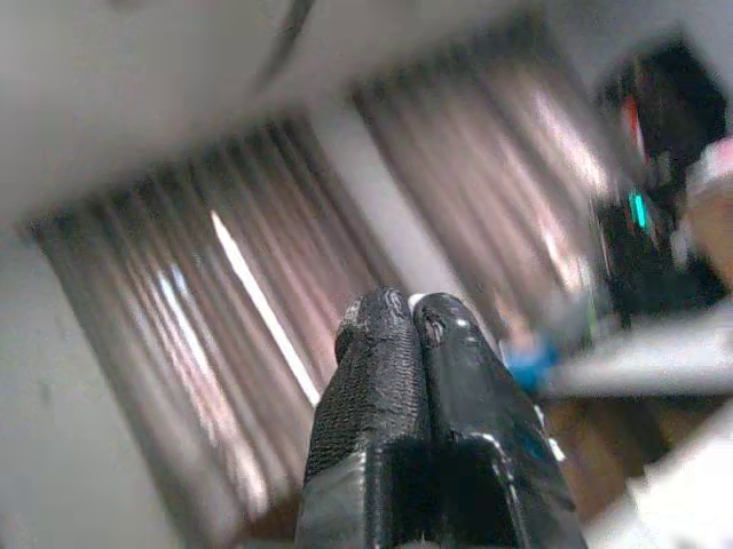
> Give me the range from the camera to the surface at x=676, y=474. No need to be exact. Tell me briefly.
The estimated depth of the surface at x=676, y=474 from the camera is 758 mm.
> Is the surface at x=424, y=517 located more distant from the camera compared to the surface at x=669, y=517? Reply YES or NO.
NO
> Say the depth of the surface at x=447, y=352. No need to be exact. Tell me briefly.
Measured from the camera, the surface at x=447, y=352 is 73 mm away.
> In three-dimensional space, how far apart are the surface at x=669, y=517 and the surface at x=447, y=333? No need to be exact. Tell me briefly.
The surface at x=669, y=517 and the surface at x=447, y=333 sit about 805 mm from each other.
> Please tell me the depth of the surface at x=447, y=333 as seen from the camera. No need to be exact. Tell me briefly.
The distance between the lens and the surface at x=447, y=333 is 78 mm.
